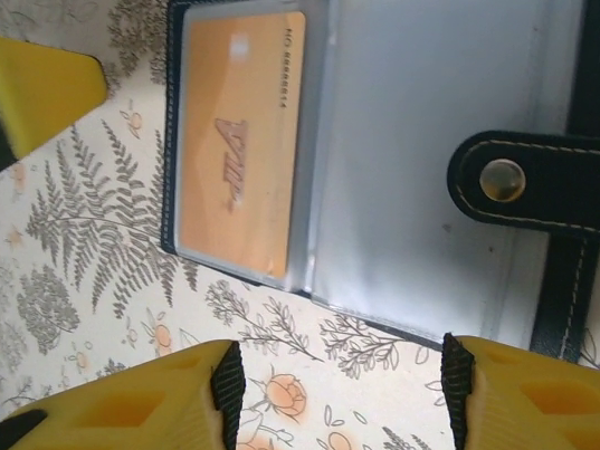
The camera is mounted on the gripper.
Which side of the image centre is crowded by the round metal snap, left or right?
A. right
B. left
A.
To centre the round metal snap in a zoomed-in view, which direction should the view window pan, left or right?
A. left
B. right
B.
